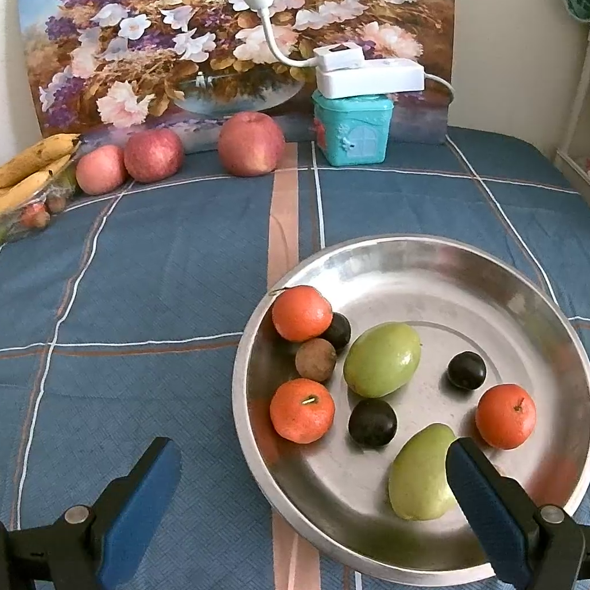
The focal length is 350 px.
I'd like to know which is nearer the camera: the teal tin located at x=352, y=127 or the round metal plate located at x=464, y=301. The nearer one is the round metal plate.
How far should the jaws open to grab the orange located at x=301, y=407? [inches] Roughly 1.4 in.
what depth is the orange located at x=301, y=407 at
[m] About 0.187 m from the camera.
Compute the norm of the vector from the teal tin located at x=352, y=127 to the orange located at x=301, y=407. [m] 0.312 m or so.
